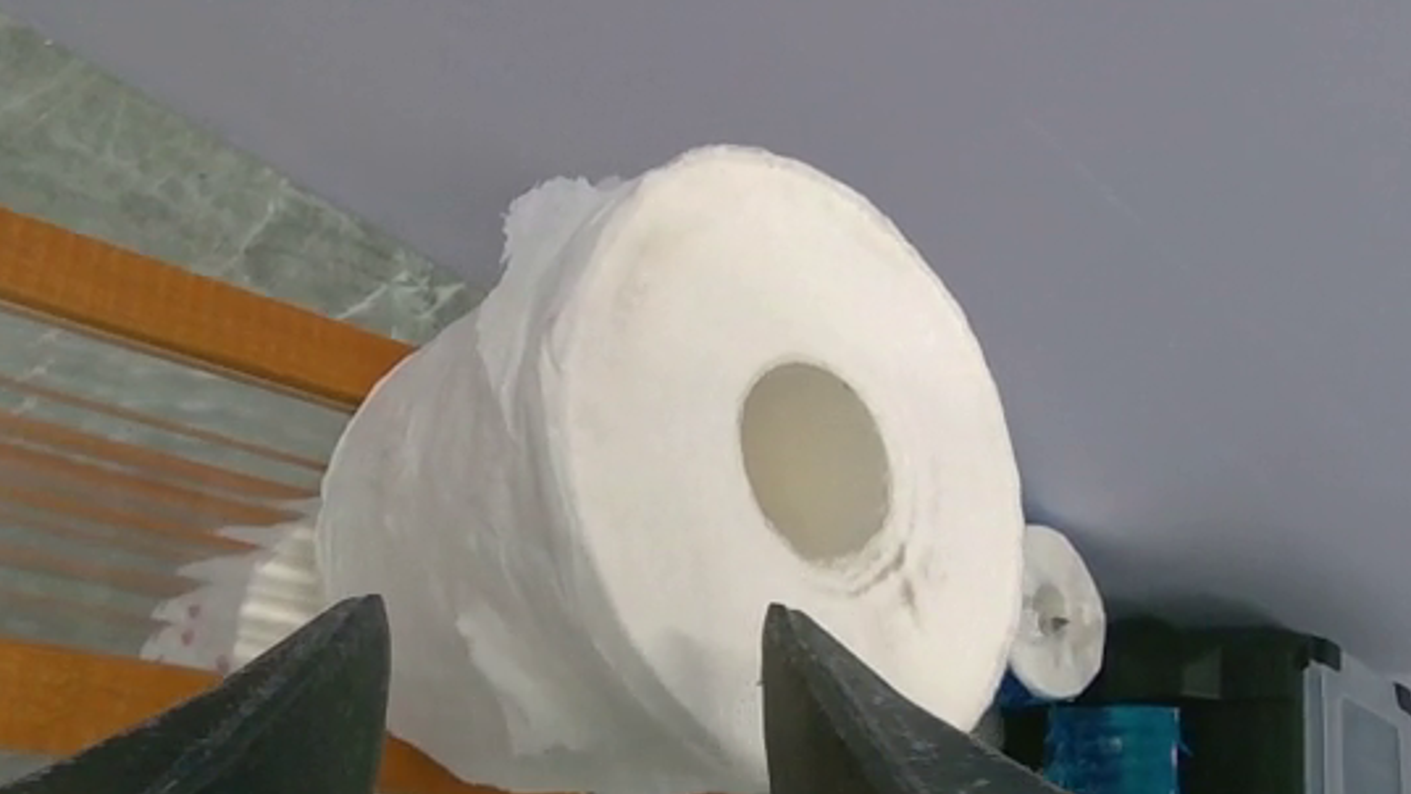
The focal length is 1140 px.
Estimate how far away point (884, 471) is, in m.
0.208
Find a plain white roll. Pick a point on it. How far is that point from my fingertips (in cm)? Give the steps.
Where the fingertips would meet: at (573, 627), depth ≈ 14.9 cm
Plain white roll: at (689, 440), depth ≈ 18.2 cm
Ahead = object depth − fingertip depth = 18.2 − 14.9 = 3.3 cm
Right of the fingertips ≈ 1.7 cm
Down from the fingertips ≈ -2.6 cm
Straight-line distance = √(ahead² + right² + down²) = √(3.3² + 1.7² + (-2.6)²) = 4.5 cm
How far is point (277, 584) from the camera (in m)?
0.249
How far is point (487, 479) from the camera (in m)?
0.184
